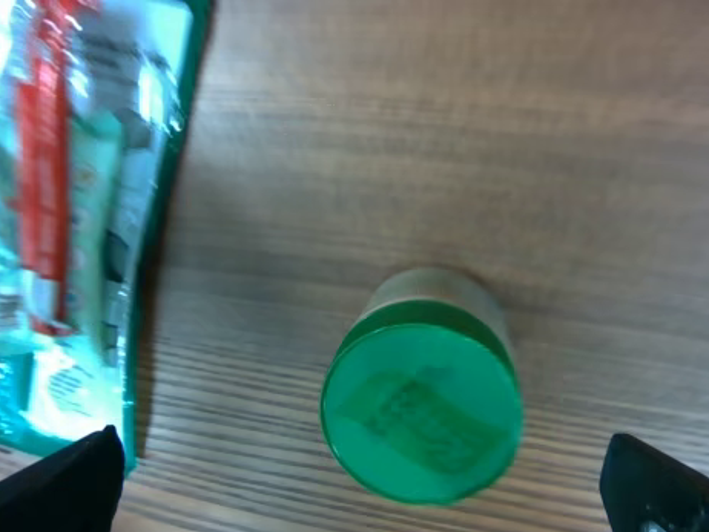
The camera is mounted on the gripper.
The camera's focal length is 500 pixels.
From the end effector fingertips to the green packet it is 0.27 m.
